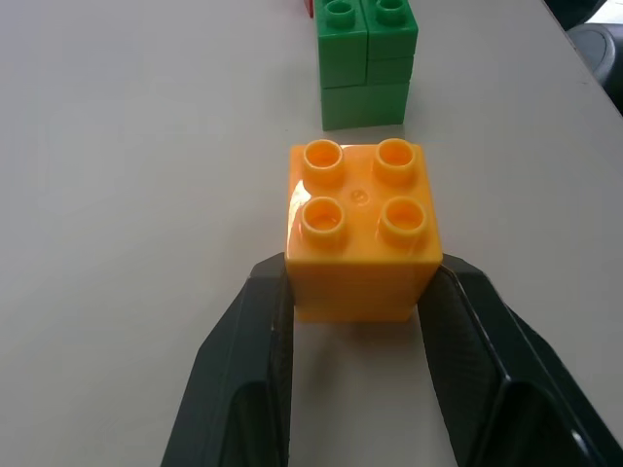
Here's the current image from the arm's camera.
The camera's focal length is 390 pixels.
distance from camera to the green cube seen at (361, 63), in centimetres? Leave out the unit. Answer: 12.1
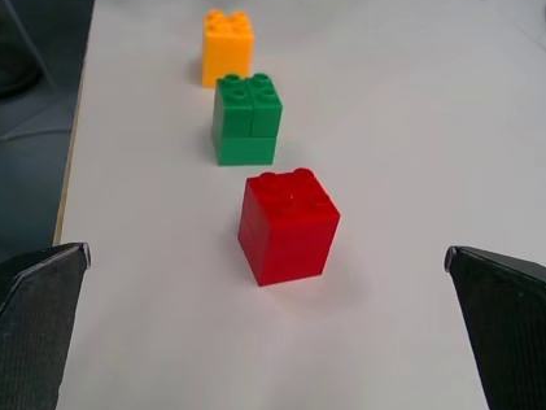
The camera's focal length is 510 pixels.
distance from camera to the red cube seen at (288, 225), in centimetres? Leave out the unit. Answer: 19.8
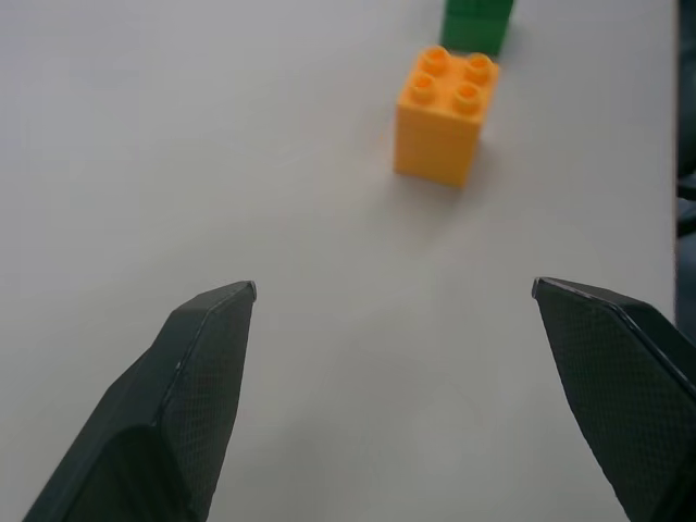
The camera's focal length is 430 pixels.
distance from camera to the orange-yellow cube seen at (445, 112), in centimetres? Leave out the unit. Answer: 15.4
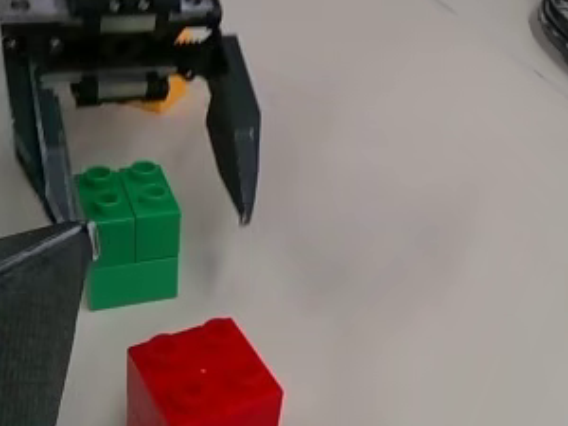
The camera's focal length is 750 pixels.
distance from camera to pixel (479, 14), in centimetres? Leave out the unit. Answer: 56.8
